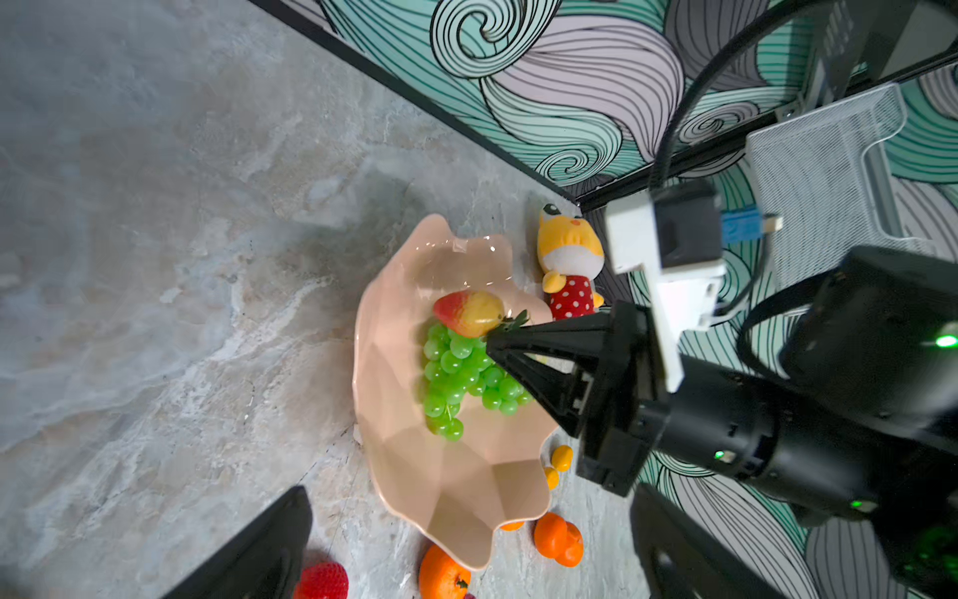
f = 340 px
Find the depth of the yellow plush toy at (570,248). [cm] It's roughly 47.5 centimeters from the lens.
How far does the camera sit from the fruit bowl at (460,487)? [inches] Its depth is about 11.0 inches.
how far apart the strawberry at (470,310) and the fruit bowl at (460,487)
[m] Close to 0.148 meters.
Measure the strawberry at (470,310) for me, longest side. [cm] close to 5.0 centimeters
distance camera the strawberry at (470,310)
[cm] 22.4 centimeters.
